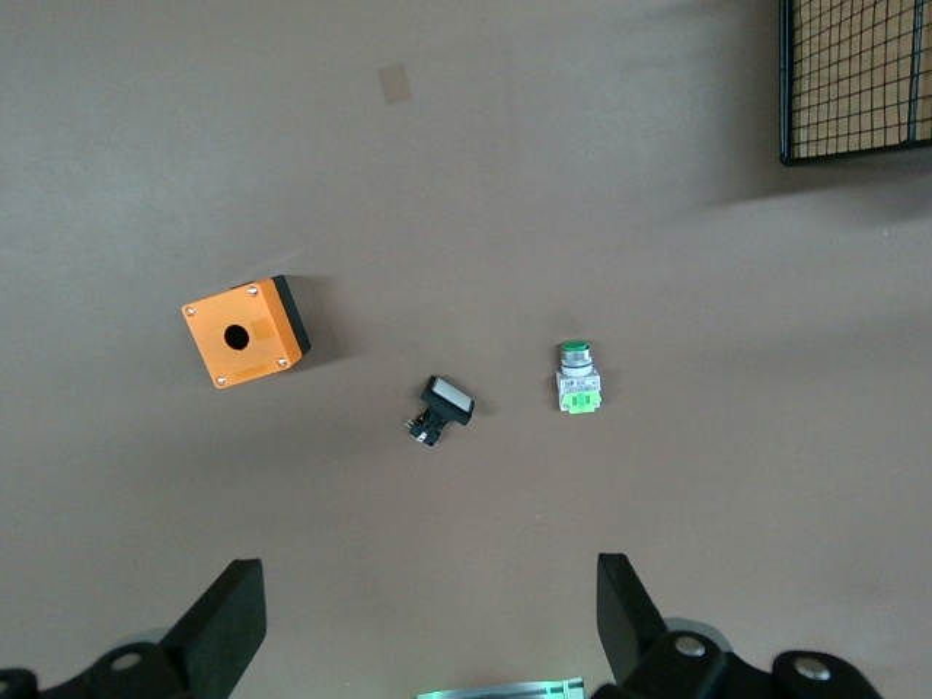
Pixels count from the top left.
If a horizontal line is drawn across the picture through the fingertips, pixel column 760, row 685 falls below it.
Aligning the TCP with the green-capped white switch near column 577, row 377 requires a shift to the right.
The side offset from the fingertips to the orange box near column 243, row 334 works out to 18.7 cm to the left.
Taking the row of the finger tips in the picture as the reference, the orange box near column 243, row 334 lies above it.
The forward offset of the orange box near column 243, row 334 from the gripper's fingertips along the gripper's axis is 32.9 cm.
